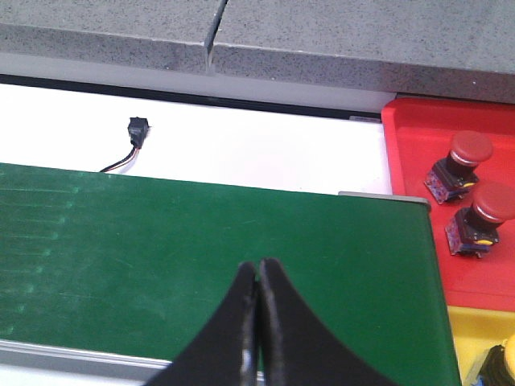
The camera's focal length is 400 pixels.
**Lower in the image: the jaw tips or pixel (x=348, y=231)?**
The jaw tips.

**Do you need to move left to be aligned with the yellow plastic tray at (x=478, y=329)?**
No.

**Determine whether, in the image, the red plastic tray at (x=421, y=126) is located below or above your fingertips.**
Above.

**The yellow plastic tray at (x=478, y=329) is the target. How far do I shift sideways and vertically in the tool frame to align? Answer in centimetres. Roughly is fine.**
18 cm to the right / 16 cm down.

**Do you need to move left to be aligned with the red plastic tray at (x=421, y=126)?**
No.

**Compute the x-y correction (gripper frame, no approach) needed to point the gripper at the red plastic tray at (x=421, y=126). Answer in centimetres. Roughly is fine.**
19 cm to the right / 3 cm down.

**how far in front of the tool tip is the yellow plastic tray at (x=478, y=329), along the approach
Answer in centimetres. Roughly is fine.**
Approx. 17 cm.

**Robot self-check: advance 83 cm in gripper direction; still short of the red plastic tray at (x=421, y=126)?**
No.

